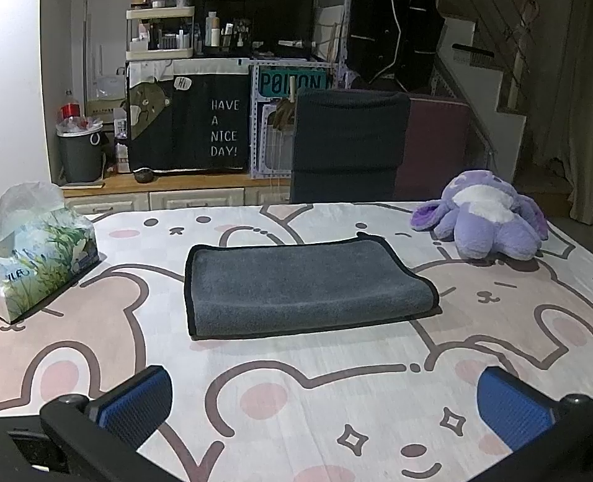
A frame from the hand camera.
* **the pink bear-print cloth at <362, 405> range from camera:** 0.43m
* **the purple plush toy at <483, 218> distance from lens:** 0.69m
* **the dark chair at <347, 144> or the tissue pack at <31, 254> in front:** the tissue pack
* **3D dist the dark grey towel at <303, 285> to the dark chair at <347, 144>:** 0.96m
* **the dark grey towel at <303, 285> camera range:** 0.60m
* **measured distance the tissue pack at <31, 254> to the purple plush toy at <483, 218>:** 0.66m
* **which farther pixel <580, 288> or pixel <490, 17>:** pixel <490, 17>
